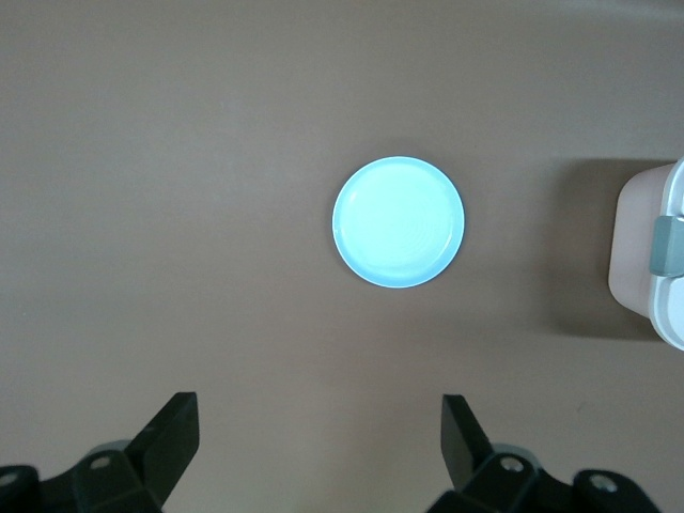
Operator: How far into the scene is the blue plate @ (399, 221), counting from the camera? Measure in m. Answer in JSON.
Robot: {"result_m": 0.600}
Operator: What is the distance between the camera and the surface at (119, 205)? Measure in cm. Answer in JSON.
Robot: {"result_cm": 62.9}
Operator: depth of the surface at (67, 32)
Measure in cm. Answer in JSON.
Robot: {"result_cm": 60.1}
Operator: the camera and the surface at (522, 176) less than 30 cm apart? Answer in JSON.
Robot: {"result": false}
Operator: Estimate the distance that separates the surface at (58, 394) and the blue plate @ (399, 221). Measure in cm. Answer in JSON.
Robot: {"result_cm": 61.8}
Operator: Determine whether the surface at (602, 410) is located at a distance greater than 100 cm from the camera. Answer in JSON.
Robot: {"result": false}
